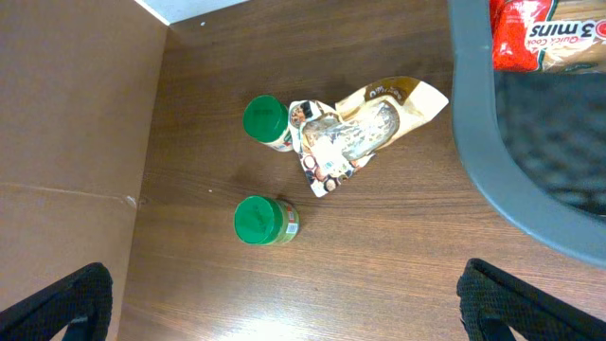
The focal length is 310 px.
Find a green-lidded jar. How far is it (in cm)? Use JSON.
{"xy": [266, 217], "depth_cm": 41.0}
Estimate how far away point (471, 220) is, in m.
0.382
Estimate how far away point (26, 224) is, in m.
0.467
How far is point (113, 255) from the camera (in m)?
0.592
